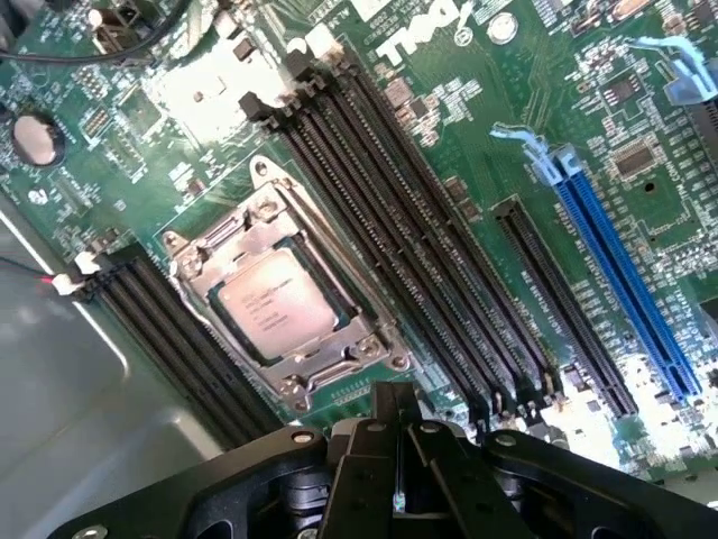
Between the green motherboard at pixel x=470, y=122 and the surface at x=269, y=320, what's the distance? (in m) -> 0.109 m
Find which of the cpu at pixel x=275, y=304 and the green motherboard at pixel x=470, y=122 lies farther from the camera. -> the cpu
what is distance of the surface at x=269, y=320 to the camera
(in m) -> 0.186 m
Tell me how far into the scene the surface at x=460, y=267 sits, measured from the camera. (in m) -> 0.162 m
camera to the surface at x=314, y=309 distance pls
(in m) -> 0.179 m
How far does the surface at x=358, y=49 lie from the point of view of this shot? (in m) -> 0.144 m
